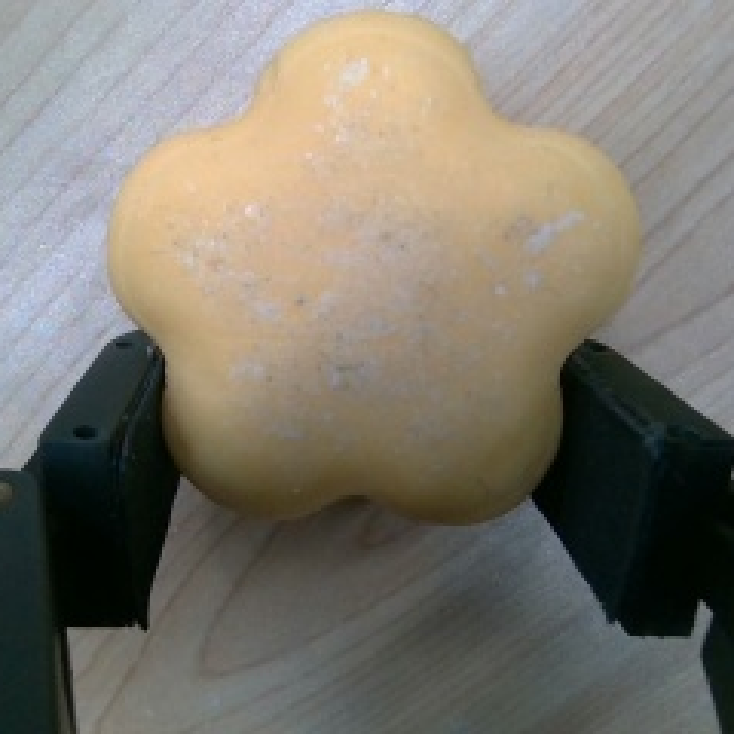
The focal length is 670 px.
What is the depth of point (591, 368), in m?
0.08
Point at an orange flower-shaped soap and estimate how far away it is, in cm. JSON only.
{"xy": [377, 243], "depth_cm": 6.5}
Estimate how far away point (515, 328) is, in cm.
6.7
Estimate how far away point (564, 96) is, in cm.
9.9
